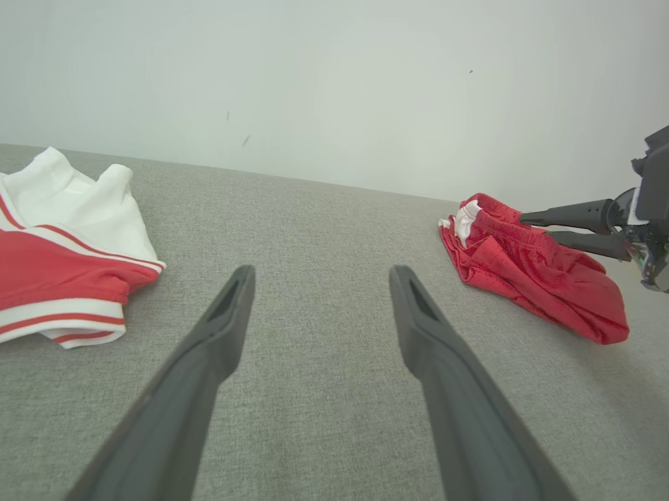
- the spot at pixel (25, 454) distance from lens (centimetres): 12.9
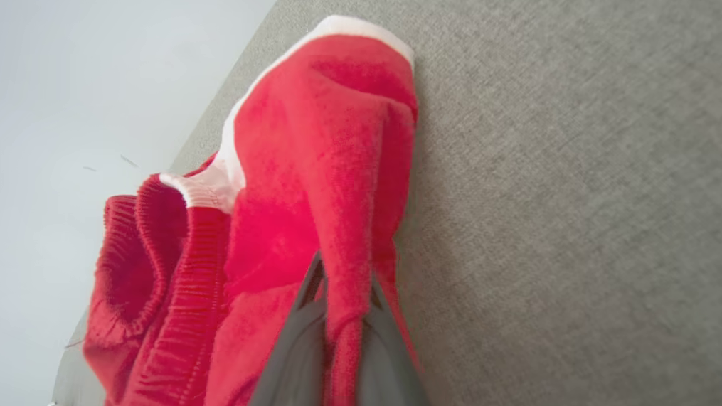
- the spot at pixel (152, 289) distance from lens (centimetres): 13.8
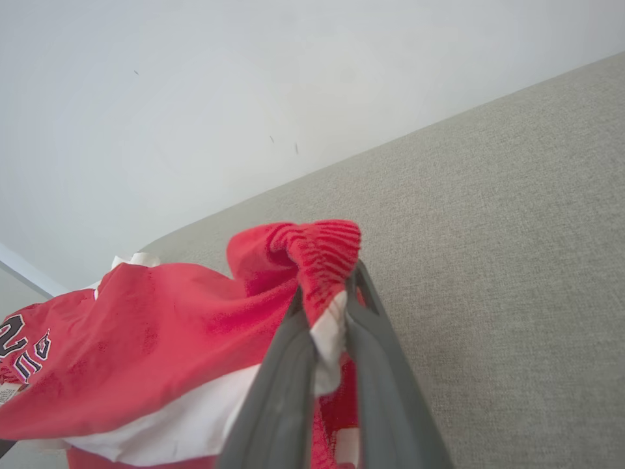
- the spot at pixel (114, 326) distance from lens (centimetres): 20.9
